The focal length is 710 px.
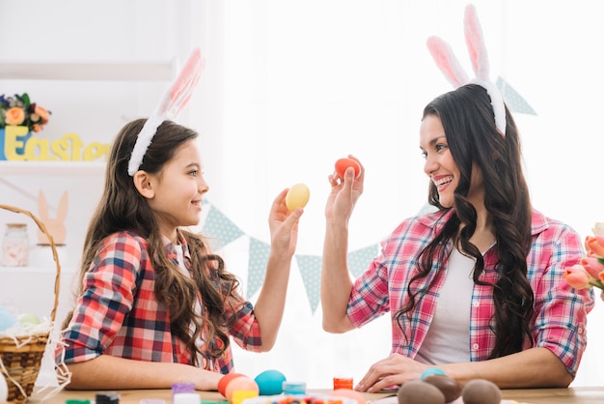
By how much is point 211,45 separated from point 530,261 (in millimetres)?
1600

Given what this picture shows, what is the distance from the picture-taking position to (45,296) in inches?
107

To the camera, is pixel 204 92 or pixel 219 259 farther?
pixel 204 92

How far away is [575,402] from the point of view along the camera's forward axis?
1.23m

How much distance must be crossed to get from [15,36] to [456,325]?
210cm

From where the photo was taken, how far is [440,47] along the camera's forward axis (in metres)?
1.79

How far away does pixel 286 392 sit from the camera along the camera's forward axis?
42.8 inches

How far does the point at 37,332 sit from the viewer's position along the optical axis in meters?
1.11

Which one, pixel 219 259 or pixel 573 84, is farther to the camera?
pixel 573 84

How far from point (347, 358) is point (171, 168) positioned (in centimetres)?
136

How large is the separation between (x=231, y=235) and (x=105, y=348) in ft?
4.36

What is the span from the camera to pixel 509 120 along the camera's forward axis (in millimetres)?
1771

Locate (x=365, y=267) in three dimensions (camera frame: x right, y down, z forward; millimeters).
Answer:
(240, 248, 2707)

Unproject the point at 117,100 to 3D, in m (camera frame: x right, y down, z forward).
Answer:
(-0.72, -0.40, 2.79)

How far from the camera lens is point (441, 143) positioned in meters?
1.75

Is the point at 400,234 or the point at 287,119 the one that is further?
the point at 287,119

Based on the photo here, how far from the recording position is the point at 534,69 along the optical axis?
2.83 metres

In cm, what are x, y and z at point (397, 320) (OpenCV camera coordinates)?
(23, 28, 171)

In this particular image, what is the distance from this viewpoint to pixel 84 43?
2801mm

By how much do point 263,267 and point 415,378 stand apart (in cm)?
135

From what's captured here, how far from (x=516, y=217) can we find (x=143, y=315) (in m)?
0.89
